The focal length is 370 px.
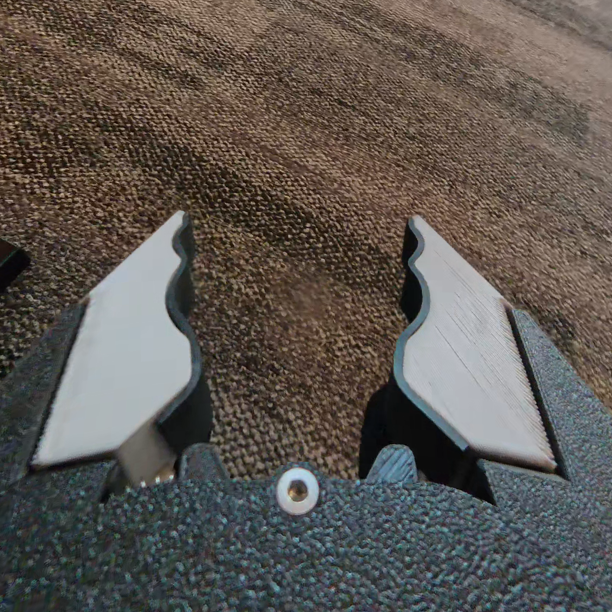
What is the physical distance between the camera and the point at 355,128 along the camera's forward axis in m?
0.450

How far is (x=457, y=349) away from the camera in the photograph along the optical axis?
3.22 inches

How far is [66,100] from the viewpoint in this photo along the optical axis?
1.243 ft

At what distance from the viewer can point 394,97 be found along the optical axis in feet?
1.597

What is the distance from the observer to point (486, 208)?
1.456ft

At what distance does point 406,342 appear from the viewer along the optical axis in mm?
84

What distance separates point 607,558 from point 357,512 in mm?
33

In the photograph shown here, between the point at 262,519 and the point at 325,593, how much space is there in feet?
0.036

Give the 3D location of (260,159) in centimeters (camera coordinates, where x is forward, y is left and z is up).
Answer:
(40.3, 5.2, 16.9)

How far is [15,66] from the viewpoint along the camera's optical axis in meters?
0.381

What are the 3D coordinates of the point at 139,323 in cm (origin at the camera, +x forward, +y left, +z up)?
(8.6, 3.8, -0.3)

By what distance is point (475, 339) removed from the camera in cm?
8.4

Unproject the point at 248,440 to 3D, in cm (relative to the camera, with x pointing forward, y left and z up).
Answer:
(30.6, 4.5, -9.9)

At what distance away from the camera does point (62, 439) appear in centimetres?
6.6
